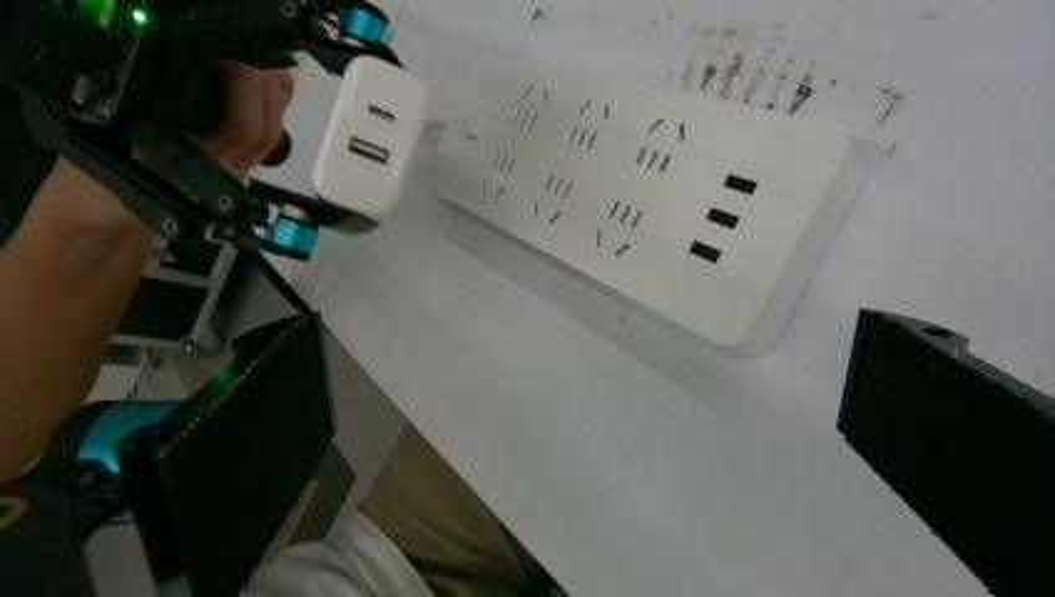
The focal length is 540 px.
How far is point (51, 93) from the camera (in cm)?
17.7
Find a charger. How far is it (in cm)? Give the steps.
Pixel: (374, 125)
Endpoints: (347, 207), (395, 66)
Apparent size = √((395 − 347)² + (207 − 66)²) = 149 px
True size ≈ 4.7 cm
Depth = focal length × true size ÷ apparent size = 540 × 4.7 ÷ 149 = 17.0 cm
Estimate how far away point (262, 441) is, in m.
0.076
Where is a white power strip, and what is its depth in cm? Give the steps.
Pixel: (680, 192)
Endpoints: (589, 273), (685, 95)
Apparent size = √((685 − 589)² + (273 − 95)²) = 202 px
True size ≈ 8.4 cm
Depth = focal length × true size ÷ apparent size = 540 × 8.4 ÷ 202 = 22.5 cm
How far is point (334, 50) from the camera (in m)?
0.185
